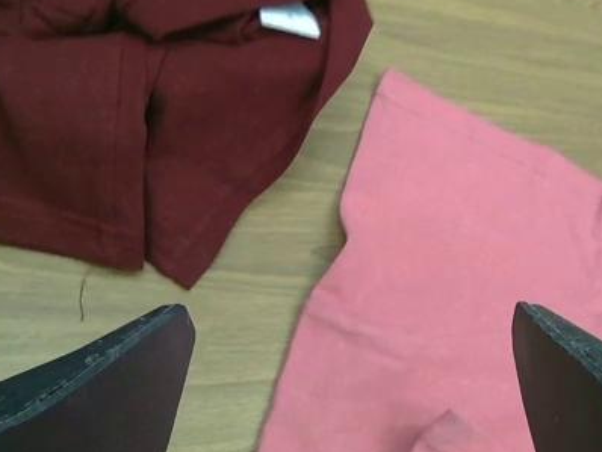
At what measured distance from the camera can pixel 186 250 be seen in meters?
0.293

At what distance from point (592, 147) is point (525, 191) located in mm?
82

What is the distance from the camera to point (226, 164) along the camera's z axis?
0.298m

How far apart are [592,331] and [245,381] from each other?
211 mm

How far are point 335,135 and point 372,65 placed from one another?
2.58 inches

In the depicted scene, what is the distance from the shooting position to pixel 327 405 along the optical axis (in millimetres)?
284

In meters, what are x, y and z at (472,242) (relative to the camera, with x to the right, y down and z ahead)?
(0.103, 0.010, 0.346)

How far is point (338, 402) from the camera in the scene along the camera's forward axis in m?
0.286

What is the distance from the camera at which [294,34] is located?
28.4 centimetres

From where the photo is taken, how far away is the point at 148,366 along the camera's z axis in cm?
12.7

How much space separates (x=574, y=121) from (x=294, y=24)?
0.245 metres

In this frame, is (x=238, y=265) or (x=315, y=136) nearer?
(x=238, y=265)

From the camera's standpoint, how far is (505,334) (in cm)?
32.4

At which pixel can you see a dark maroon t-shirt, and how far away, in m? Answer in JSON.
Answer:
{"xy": [68, 106], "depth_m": 0.250}

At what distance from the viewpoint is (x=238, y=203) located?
1.014 ft

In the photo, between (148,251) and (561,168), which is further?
(561,168)

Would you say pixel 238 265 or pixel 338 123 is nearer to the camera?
pixel 238 265

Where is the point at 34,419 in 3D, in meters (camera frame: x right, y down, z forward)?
(-0.037, 0.027, 0.086)
